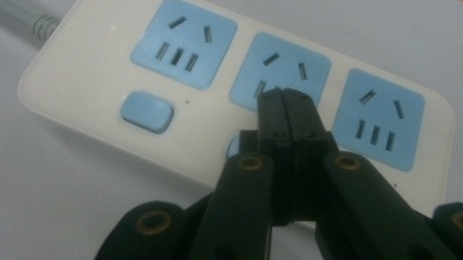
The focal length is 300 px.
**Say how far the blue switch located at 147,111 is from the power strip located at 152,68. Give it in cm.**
2 centimetres

